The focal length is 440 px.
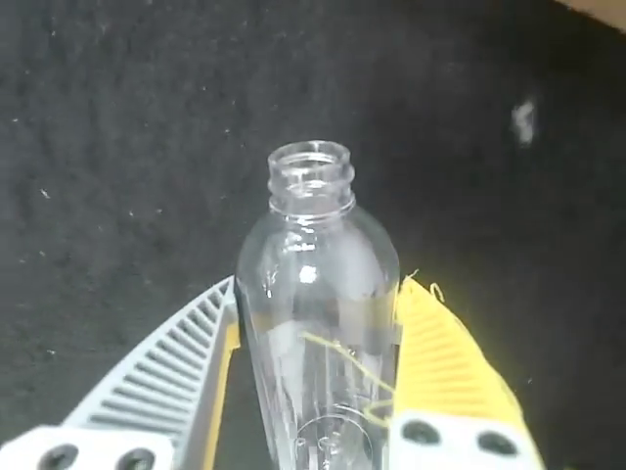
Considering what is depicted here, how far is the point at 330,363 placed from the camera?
0.380 ft

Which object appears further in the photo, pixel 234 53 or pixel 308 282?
pixel 234 53

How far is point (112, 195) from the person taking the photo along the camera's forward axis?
169 mm

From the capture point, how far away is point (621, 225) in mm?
168

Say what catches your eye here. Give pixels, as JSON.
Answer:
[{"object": "uncapped clear bottle", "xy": [314, 263]}]

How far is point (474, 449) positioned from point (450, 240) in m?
0.108

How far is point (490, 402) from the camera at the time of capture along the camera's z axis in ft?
0.275

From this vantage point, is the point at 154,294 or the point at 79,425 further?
the point at 154,294

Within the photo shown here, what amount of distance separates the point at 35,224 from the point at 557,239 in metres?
0.202

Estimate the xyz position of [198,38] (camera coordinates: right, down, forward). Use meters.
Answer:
(-0.035, -0.064, 0.150)

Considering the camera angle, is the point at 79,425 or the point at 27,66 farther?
the point at 27,66

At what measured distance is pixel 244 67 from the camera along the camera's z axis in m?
0.152

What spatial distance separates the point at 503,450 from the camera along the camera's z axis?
0.242 feet

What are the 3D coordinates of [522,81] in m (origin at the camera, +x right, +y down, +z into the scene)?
(0.076, -0.050, 0.153)

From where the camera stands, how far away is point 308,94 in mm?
155

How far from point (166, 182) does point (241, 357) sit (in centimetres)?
8.1

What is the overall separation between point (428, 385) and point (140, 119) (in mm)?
129

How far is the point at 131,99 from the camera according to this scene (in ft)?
0.515
